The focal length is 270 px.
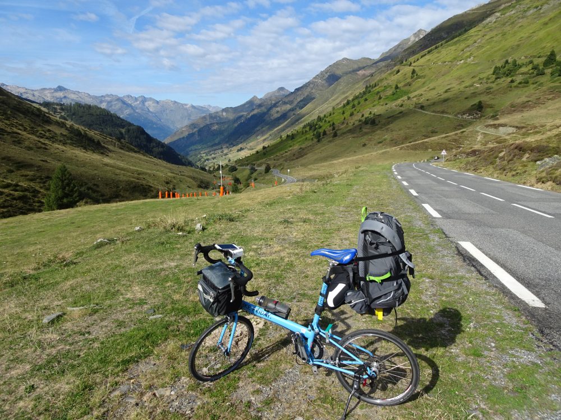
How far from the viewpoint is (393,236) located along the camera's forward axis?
12.4 feet

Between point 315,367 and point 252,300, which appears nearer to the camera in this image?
point 315,367

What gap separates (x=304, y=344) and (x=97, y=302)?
5.52 meters

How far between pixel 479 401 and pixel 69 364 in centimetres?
618

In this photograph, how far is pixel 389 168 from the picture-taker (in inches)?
1822

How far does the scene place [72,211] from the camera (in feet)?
116

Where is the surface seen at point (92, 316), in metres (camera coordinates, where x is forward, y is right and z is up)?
(5.99, -4.18, -2.36)

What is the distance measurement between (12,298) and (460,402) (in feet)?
34.8

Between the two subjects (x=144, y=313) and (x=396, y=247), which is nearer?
(x=396, y=247)

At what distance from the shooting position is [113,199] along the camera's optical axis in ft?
254

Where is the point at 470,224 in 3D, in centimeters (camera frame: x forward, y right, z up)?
(1092, 768, -60)

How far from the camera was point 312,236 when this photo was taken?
34.5 feet

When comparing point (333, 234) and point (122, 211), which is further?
point (122, 211)

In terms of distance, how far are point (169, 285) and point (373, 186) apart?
775 inches

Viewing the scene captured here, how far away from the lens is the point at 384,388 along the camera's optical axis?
3.87 metres

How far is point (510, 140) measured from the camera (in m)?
46.1

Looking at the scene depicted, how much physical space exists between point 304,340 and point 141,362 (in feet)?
9.05

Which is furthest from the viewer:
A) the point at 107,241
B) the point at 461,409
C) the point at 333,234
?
the point at 107,241

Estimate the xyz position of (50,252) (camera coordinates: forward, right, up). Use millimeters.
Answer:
(15000, -12760, -2384)

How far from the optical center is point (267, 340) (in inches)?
196

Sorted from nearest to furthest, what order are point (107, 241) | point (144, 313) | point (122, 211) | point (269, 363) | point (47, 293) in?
point (269, 363) → point (144, 313) → point (47, 293) → point (107, 241) → point (122, 211)

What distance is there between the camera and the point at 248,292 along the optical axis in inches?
169

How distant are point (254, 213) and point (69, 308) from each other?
35.6 ft
